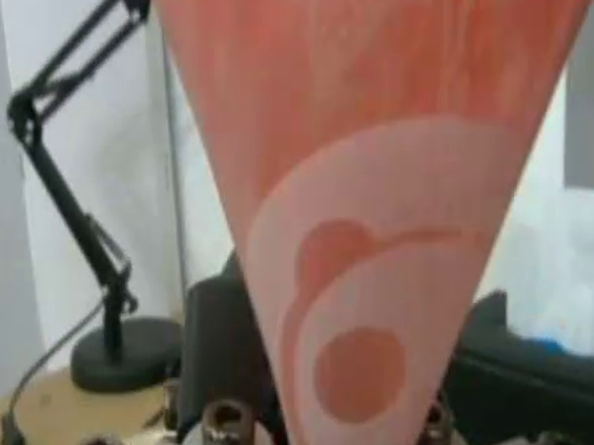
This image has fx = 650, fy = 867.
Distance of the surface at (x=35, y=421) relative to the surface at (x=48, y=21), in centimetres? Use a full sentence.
Between the surface at (x=48, y=21) and the surface at (x=35, y=421), the distance is 55.9 cm.
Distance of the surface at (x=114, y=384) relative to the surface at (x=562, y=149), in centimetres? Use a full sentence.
Between the surface at (x=562, y=149) and the surface at (x=114, y=384), the distance is 47.3 cm.
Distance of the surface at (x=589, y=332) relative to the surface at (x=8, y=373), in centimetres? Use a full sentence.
Between the surface at (x=8, y=373) and the surface at (x=589, y=332), the distance is 99.1 cm.
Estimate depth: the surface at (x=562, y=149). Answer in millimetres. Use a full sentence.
The surface at (x=562, y=149) is at a depth of 582 mm.
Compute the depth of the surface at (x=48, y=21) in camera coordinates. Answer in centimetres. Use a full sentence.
The distance between the lens and the surface at (x=48, y=21) is 101.7 cm.
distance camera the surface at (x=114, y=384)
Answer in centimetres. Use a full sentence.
The depth of the surface at (x=114, y=384) is 68.6 cm.
